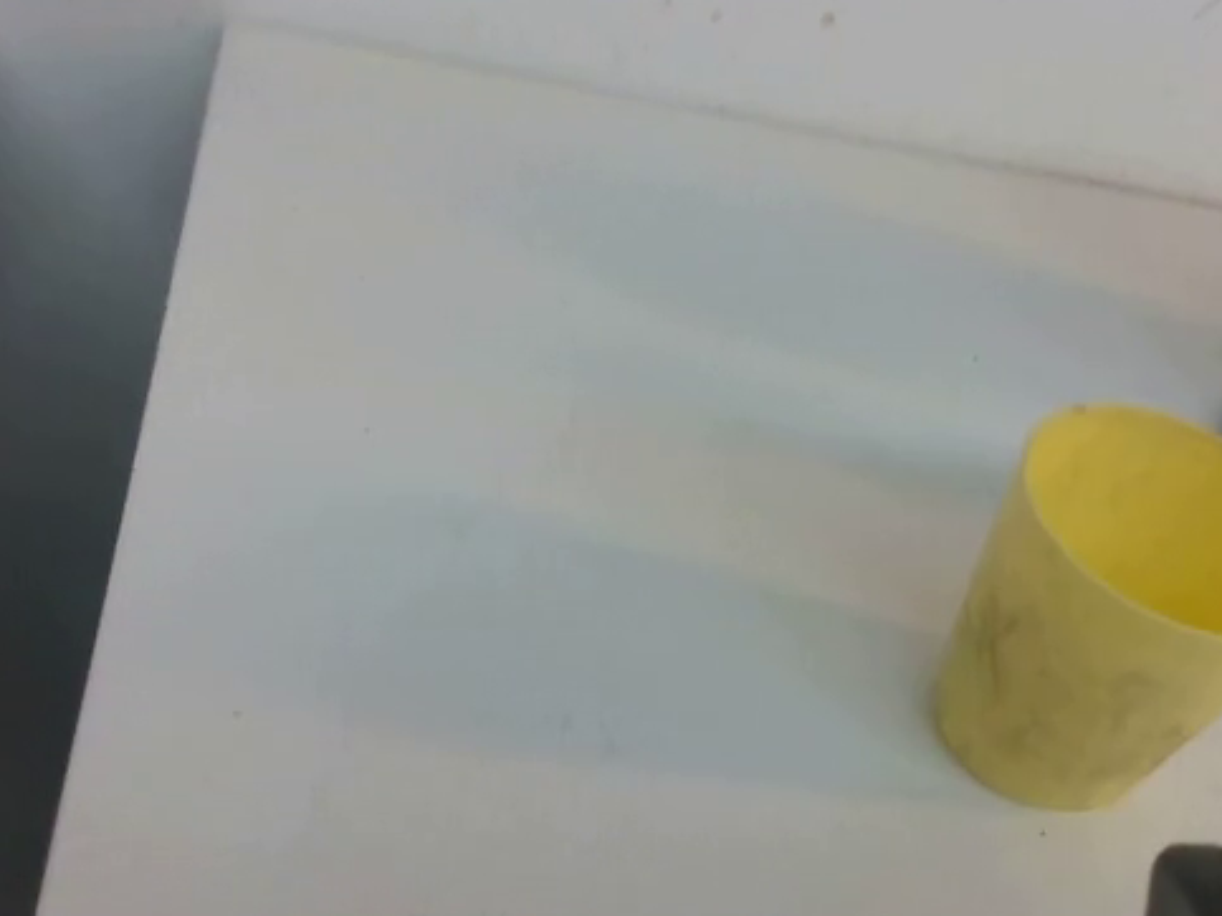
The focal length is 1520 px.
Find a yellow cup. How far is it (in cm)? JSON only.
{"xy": [1152, 568], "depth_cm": 39.7}
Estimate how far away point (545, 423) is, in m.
0.450
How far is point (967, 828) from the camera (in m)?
0.387
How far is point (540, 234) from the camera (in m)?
0.510
